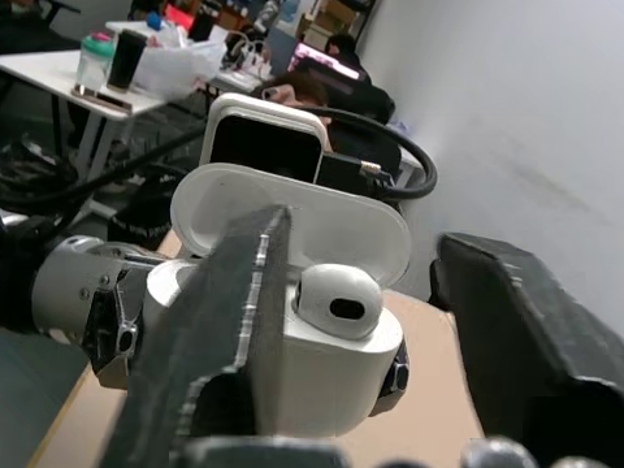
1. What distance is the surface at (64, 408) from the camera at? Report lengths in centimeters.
33.4 centimeters
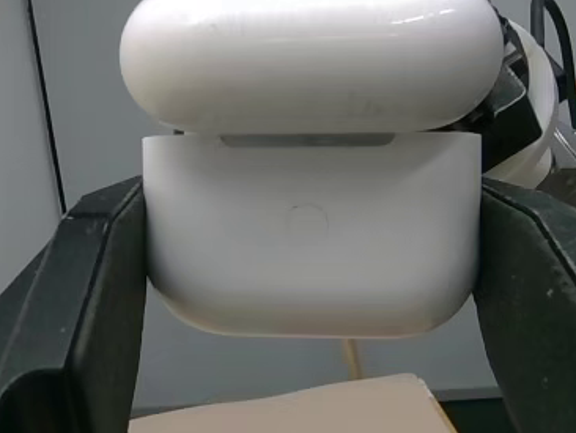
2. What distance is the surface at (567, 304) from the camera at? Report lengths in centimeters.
7.1 centimeters
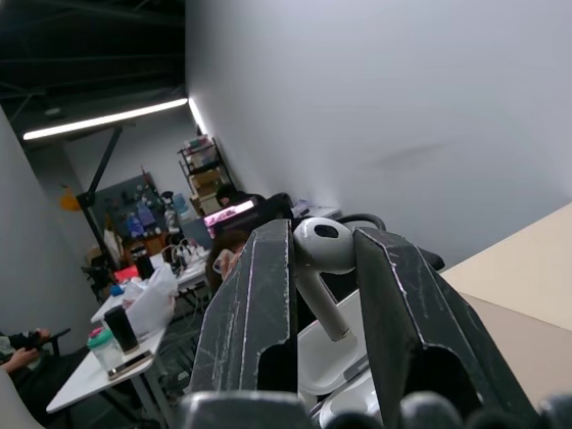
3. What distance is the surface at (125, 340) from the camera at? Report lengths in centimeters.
147.4 centimeters
